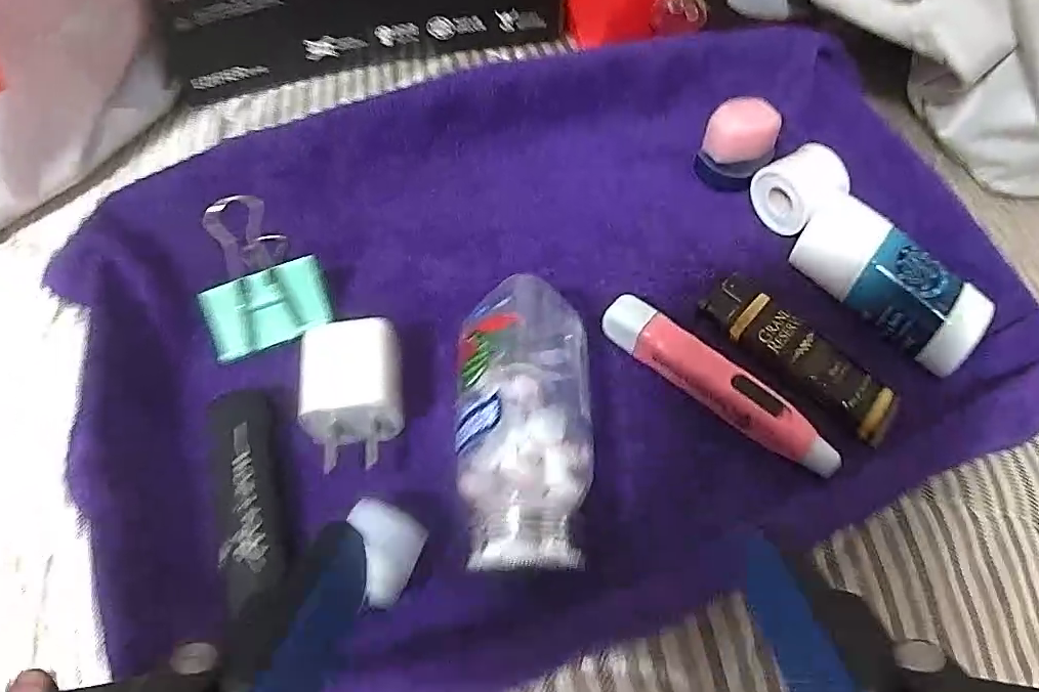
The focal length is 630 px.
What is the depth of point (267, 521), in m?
0.167
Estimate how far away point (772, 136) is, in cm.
23.4
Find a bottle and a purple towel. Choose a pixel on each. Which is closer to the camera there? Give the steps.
Bottle: at (523, 419), depth ≈ 16.6 cm
Purple towel: at (465, 146), depth ≈ 24.9 cm
Comparison: 16.6 < 24.9
Answer: bottle
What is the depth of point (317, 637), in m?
0.082
